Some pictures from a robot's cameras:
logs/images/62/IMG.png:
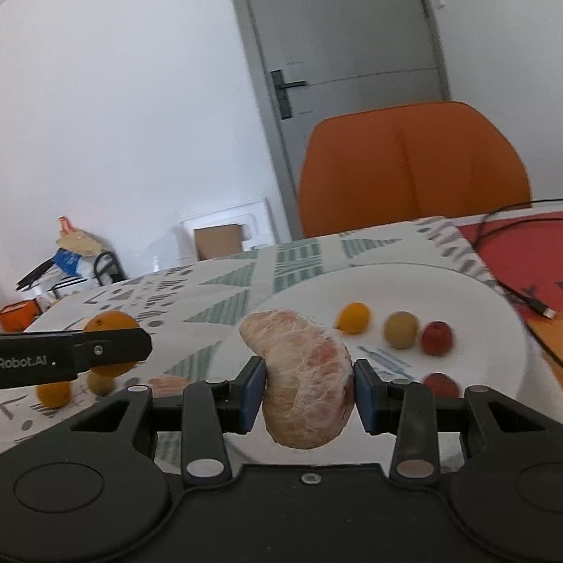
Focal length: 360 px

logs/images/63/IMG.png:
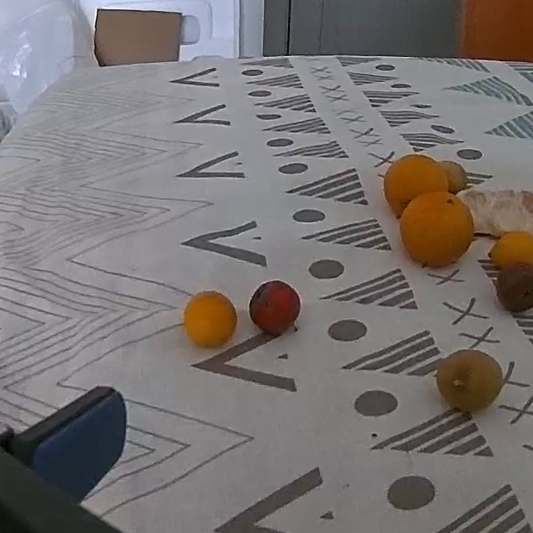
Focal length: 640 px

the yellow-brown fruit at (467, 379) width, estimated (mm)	28
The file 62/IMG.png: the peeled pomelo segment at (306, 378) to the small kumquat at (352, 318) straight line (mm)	157
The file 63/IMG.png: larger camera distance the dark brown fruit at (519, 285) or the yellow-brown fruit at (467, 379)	dark brown fruit
